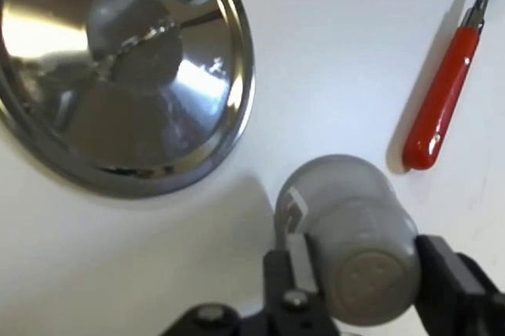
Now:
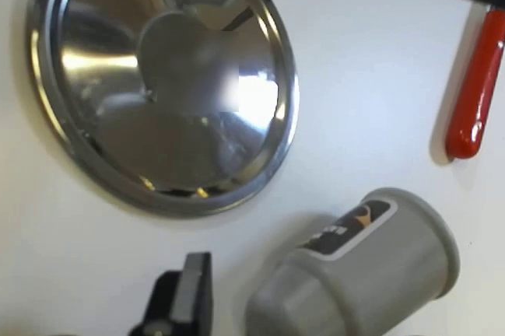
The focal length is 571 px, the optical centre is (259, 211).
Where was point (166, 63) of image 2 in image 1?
[116, 38]
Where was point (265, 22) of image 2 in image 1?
[225, 5]
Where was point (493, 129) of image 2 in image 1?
[452, 145]
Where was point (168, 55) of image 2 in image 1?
[119, 30]
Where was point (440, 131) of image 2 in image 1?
[397, 141]
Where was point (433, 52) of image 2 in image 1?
[398, 61]
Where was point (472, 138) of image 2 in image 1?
[429, 150]
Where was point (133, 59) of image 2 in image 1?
[82, 30]
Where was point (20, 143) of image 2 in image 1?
out of view
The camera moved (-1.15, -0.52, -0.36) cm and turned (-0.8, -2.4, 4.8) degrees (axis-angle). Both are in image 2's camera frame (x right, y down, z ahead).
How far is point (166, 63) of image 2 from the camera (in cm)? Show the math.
Same point in image 1: (116, 38)
Lens distortion: small
Without the rotation = (116, 38) rotated by (0.8, 2.4, -4.8) degrees = (126, 43)
Disparity in x = 126 - 166 = -40 px
Pixels from centre = 126 - 259 = -133 px
Depth = (focal length × move right - pixels from centre × move ahead) / disparity = (571 × (-1.15) - (-133) × (-0.36)) / (-40) = (-656.65 - 47.88) / (-40) = -704.53 / (-40) = 17.6 cm
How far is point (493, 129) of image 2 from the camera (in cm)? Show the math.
Same point in image 1: (452, 145)
Lens distortion: small
Without the rotation = (452, 145) rotated by (0.8, 2.4, -4.8) degrees = (473, 119)
Disparity in x = 473 - 493 = -20 px
Pixels from centre = 473 - 259 = 214 px
Depth = (focal length × move right - pixels from centre × move ahead) / disparity = (571 × (-1.15) - 214 × (-0.36)) / (-20) = (-656.65 - (-77.04)) / (-20) = -579.61 / (-20) = 29.0 cm
